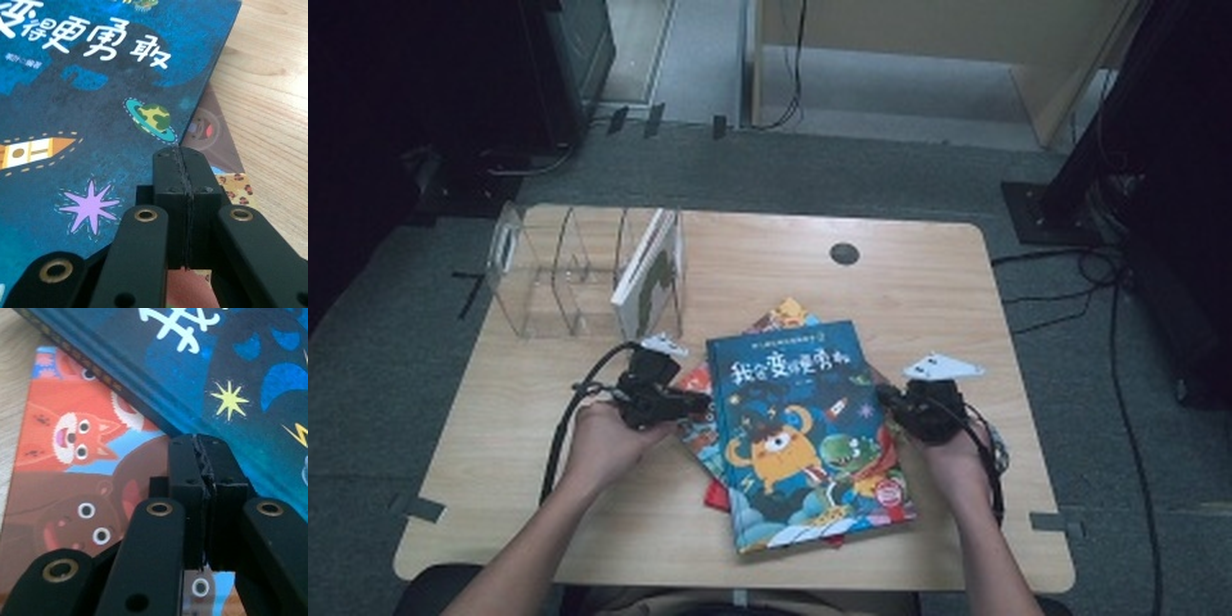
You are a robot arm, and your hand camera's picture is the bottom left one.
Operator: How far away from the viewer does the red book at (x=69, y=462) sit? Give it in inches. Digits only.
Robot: 4.2
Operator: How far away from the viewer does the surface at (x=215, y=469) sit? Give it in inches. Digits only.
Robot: 3.2
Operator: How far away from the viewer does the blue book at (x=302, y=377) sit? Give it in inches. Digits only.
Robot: 5.5
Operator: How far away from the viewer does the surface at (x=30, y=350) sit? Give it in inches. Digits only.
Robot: 5.4
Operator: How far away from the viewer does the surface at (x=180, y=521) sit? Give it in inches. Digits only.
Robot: 2.6
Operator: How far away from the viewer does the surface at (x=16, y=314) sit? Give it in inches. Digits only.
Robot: 5.5
